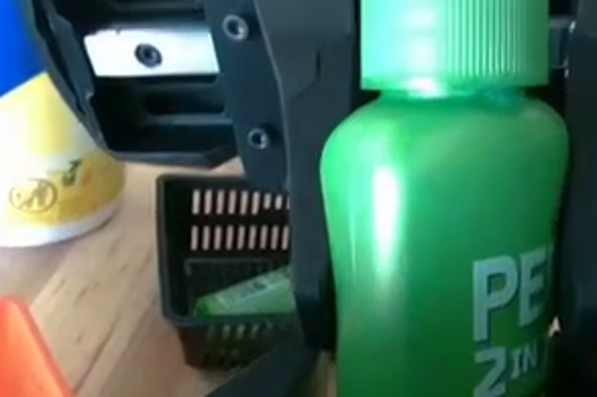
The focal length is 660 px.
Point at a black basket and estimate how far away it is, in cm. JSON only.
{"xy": [223, 220], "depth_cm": 39.5}
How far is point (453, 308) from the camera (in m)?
0.079
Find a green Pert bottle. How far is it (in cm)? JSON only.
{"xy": [445, 157], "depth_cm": 7.6}
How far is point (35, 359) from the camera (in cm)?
26.7
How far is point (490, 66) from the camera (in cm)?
7.9
